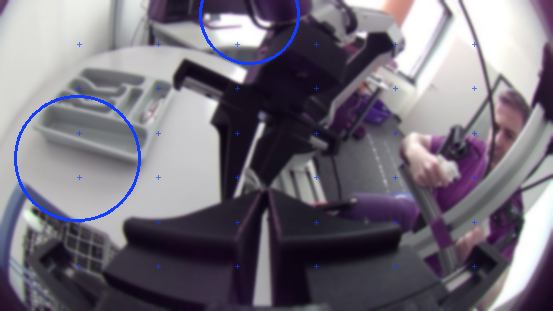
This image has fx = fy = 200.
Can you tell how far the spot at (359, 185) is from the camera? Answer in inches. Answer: Roughly 60 in
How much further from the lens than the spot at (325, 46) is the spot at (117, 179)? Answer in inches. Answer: Roughly 7 in
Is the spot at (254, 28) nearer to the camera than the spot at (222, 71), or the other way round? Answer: The spot at (222, 71)
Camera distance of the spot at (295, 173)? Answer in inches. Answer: Roughly 16 in
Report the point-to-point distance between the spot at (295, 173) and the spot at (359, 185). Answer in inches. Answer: Roughly 55 in
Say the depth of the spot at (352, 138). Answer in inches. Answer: Roughly 79 in
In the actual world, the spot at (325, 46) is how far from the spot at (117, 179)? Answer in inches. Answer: Roughly 16 in
